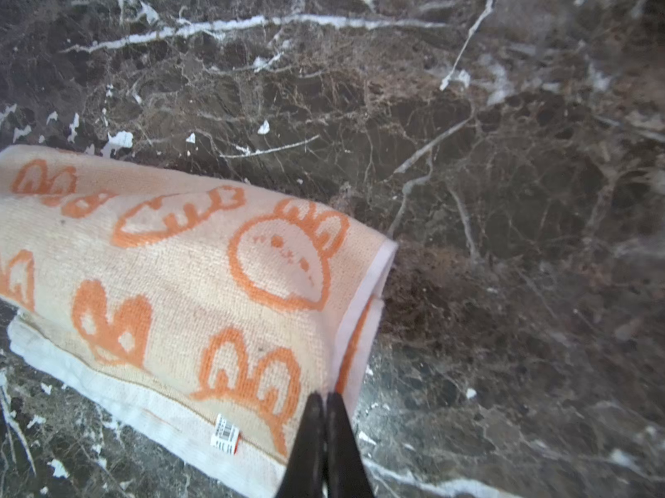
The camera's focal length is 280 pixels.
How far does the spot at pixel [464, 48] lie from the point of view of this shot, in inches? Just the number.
6
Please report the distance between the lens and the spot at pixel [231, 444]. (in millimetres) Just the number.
153
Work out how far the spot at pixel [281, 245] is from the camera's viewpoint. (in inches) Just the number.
5
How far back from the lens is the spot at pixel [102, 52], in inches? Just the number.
8
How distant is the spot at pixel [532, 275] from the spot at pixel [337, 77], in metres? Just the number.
0.14
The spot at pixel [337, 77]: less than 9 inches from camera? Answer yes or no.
Yes.
